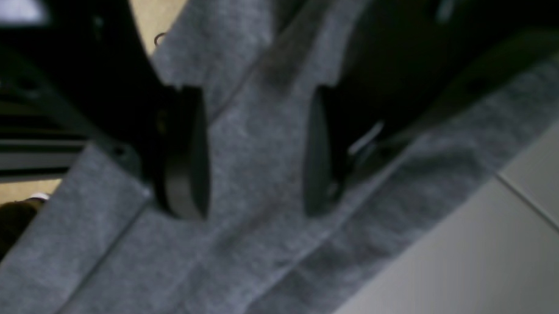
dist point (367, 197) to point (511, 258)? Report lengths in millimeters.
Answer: It's about 60 millimeters.
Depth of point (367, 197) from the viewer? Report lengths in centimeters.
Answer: Roughly 14.5 centimeters from the viewpoint.
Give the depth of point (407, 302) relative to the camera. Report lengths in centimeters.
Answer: Its depth is about 15.2 centimeters.
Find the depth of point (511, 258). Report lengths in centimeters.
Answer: Somewhere near 14.3 centimeters.
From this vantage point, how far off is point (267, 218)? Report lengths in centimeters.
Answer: It's about 15.4 centimeters away.
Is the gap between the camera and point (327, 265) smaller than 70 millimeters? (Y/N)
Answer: N
